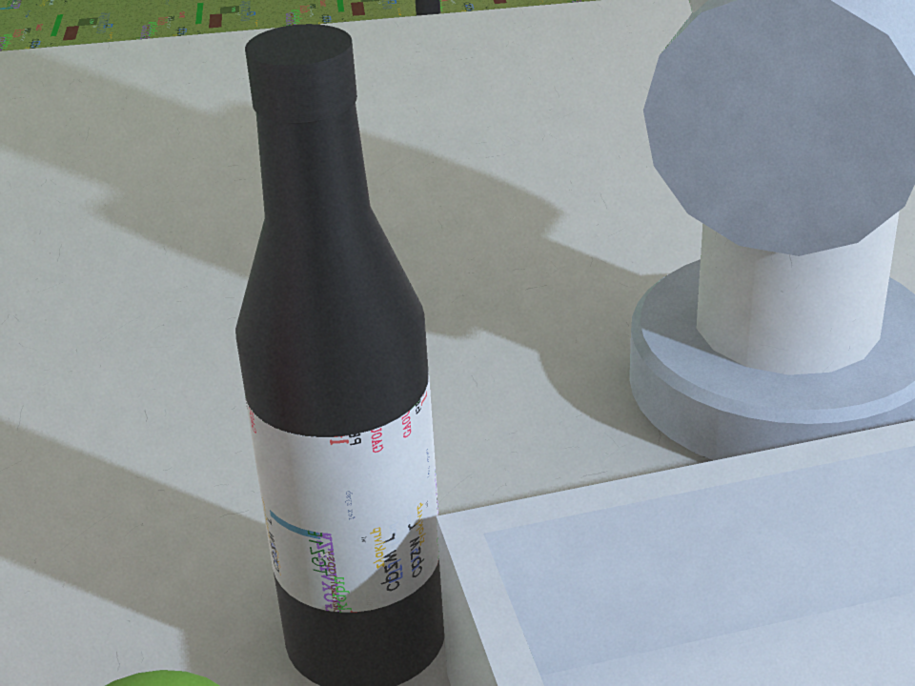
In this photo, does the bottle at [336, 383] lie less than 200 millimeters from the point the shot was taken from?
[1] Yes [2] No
[2]
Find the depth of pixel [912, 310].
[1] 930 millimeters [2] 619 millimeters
[2]
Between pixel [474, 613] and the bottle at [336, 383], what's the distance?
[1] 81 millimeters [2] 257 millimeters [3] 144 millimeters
[1]
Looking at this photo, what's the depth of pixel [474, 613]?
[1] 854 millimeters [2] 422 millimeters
[2]
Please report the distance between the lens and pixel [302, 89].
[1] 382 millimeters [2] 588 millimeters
[1]
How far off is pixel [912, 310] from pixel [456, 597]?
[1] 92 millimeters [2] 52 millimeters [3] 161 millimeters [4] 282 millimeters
[4]
